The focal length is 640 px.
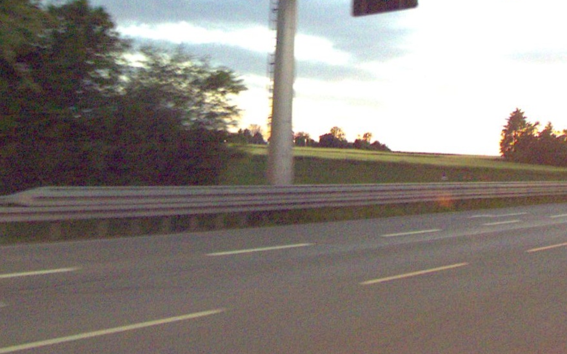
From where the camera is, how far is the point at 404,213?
25.7 meters

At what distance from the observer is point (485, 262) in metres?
11.5

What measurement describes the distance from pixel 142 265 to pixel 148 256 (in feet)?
3.64

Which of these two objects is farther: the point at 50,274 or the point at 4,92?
the point at 4,92

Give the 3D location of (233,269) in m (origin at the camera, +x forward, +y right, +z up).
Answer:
(9.85, -0.78, -1.36)

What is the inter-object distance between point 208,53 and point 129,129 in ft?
11.4

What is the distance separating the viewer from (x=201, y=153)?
2166cm

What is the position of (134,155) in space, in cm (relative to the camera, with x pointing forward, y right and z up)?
(1969, -469, 65)

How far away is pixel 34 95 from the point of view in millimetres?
17192

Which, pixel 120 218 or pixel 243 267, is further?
pixel 120 218

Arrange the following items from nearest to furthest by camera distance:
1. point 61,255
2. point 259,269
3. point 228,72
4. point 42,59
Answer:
point 259,269 → point 61,255 → point 42,59 → point 228,72

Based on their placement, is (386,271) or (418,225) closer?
(386,271)

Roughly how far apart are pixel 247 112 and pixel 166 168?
3699mm

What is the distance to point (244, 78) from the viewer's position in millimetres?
22399

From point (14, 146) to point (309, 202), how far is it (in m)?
9.53

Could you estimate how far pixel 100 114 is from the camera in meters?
18.7

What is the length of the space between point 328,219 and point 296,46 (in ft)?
18.7

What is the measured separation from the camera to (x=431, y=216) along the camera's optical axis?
76.4 feet

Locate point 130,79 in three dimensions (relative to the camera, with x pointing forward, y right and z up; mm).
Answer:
(19980, -4896, 3005)

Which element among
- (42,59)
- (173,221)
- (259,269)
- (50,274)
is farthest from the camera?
(173,221)

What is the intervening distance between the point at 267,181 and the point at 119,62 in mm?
6072

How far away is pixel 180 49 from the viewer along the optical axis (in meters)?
20.6

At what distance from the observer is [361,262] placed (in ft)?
36.7
